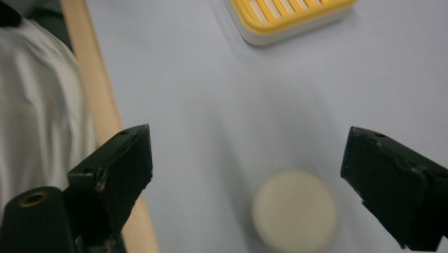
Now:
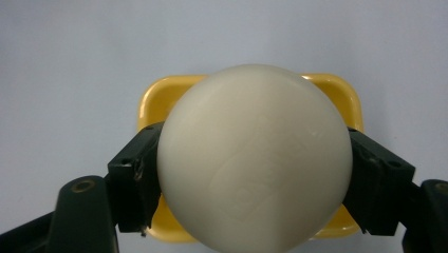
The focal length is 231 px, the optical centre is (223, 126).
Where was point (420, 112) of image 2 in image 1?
out of view
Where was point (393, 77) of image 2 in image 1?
out of view
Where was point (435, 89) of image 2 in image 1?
out of view
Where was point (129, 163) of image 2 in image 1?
on the gripper
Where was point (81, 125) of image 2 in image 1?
[183, 21]
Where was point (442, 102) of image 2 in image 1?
out of view
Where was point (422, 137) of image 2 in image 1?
out of view
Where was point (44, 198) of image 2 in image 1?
[179, 63]
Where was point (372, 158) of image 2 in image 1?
on the gripper
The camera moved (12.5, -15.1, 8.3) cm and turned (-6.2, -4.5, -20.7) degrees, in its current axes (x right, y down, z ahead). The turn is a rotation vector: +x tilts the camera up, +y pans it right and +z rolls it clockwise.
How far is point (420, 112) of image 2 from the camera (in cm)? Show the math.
Same point in image 1: out of view, so can't triangulate
Depth ≈ 17.0 cm
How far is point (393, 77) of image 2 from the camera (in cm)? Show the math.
Same point in image 1: out of view, so can't triangulate
Depth ≈ 17.4 cm
